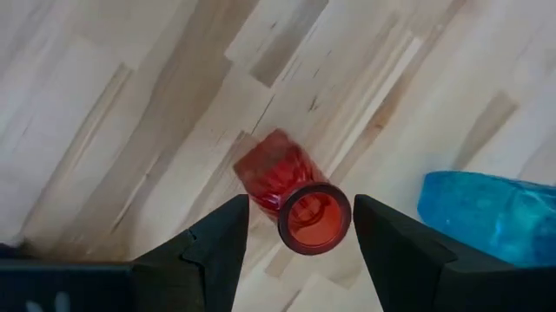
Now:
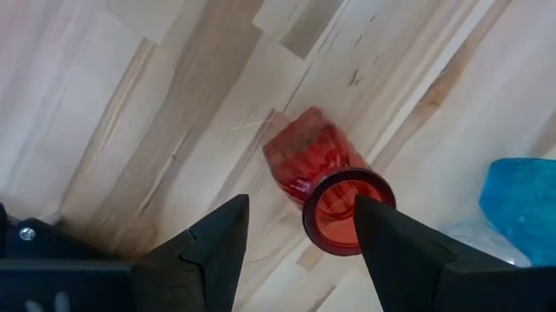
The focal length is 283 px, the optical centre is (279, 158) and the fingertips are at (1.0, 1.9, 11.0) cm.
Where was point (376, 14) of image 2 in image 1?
[331, 50]
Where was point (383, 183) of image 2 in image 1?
[341, 194]
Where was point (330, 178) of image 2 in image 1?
[300, 191]
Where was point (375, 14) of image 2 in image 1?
[331, 50]
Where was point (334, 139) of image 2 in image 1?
[299, 157]
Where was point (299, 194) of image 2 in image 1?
[270, 206]
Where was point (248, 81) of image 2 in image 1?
[219, 106]
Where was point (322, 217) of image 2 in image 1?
[292, 224]
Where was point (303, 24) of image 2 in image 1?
[269, 57]
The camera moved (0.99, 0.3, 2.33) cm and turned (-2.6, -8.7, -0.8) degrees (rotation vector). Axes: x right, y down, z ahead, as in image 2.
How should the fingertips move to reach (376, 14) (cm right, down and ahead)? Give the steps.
In image 1: (331, 50)
Lens distortion: small, but the point shifts too little to triangulate reliably
Depth: about 19.3 cm
Right of the camera: about 6.7 cm
Down from the camera: about -10.0 cm
From the fingertips = (right, down, depth) - fingertips = (6.7, -10.0, 19.3) - (1.0, 1.9, 11.0) = (5.7, -11.9, 8.3) cm
Between the fingers? no
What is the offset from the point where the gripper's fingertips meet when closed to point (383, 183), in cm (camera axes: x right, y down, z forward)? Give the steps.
In image 1: (341, 194)
Lens distortion: small
Corrected for the turn = (341, 194) rotated by (2.6, 8.7, 0.8) degrees = (387, 184)
Disparity in x = 387 - 383 = 4 px, too small to triangulate
Depth: about 12.0 cm
Right of the camera = (x - centre x) * depth / focal length = (383 - 279) * 12.0 / 283 = 4.4 cm
Down from the camera = (y - centre y) * depth / focal length = (183 - 158) * 12.0 / 283 = 1.1 cm
From the fingertips = (right, down, depth) - fingertips = (4.4, 1.1, 12.0) - (1.0, 1.9, 11.0) = (3.4, -0.8, 1.0) cm
Between the fingers? maybe
